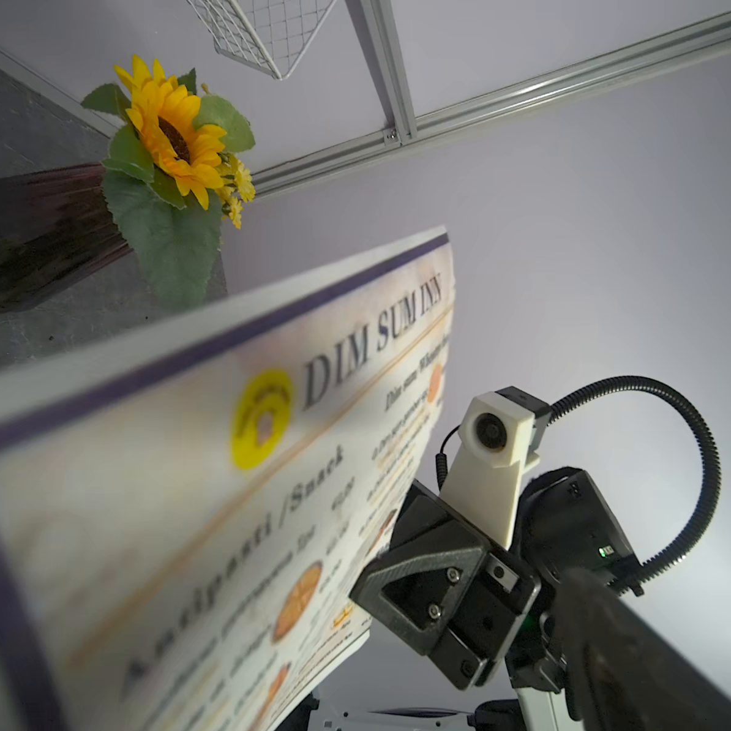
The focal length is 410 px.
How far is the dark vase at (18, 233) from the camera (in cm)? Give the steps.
True span ~ 10.4 cm
Edge pixels: (9, 177), (31, 307)
Span in the image = sqrt((31 - 9)**2 + (307 - 177)**2) = 132 px
Distance = focal length * true span / span in the image = 410 * 10.4 / 132 = 32.3 cm
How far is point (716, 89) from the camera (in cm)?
69.2
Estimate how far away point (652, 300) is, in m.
0.707
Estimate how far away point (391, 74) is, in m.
0.586
